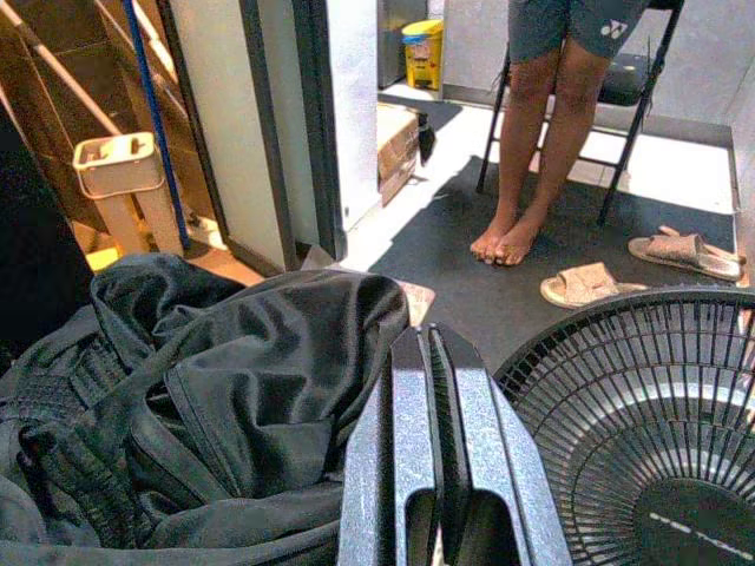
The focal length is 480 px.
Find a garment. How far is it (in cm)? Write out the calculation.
Location: (602, 24)
Endpoints: (509, 31), (631, 31)
Size in pixels = 631 - 509 = 122 px
Real size ~ 26.9 cm
Depth = focal length * real size / size in pixels = 480 * 26.9 / 122 = 105.8 cm
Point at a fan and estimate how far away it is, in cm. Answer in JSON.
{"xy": [630, 394], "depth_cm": 34.6}
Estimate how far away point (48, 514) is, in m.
0.29
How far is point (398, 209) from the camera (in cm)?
150.0
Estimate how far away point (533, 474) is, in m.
0.07
